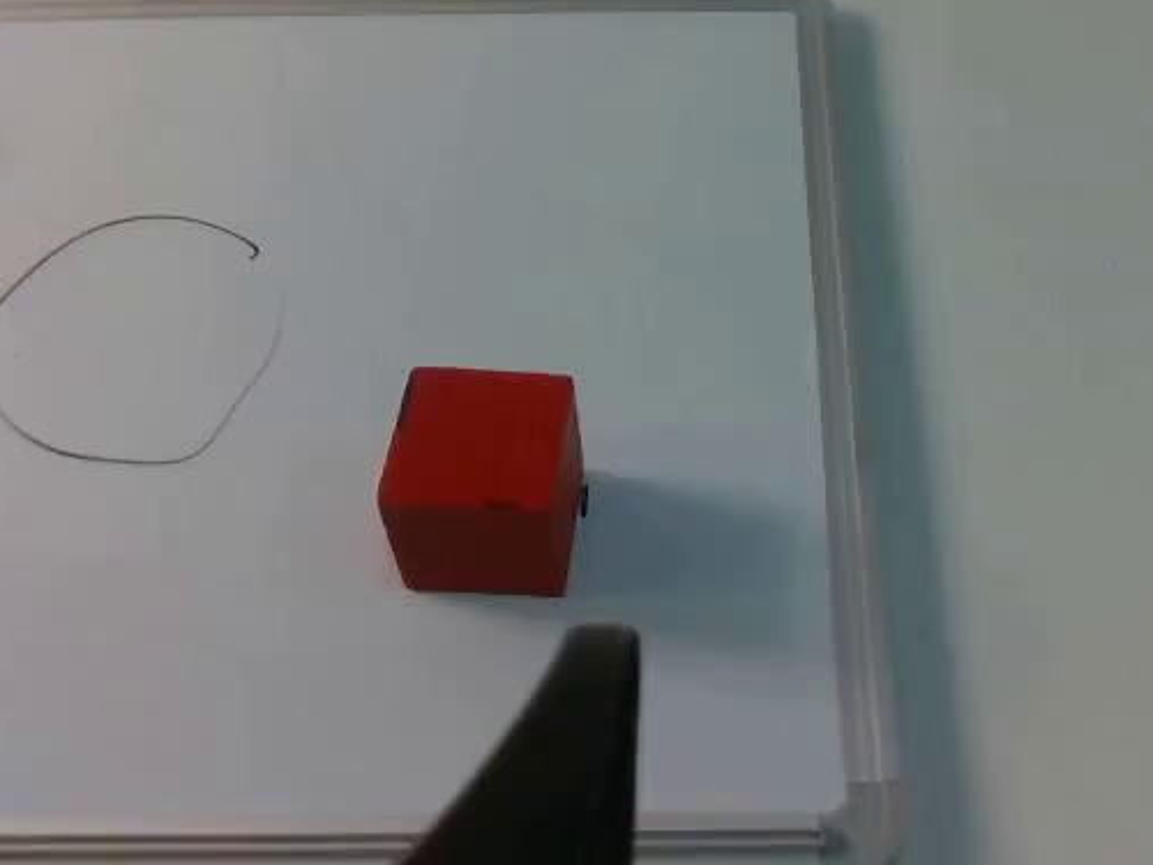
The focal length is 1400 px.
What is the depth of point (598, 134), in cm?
56.5
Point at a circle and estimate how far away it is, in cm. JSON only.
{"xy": [121, 342], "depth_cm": 49.5}
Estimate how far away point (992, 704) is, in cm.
40.6
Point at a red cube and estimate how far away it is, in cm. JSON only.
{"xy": [485, 480], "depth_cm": 39.1}
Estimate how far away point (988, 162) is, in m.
0.557
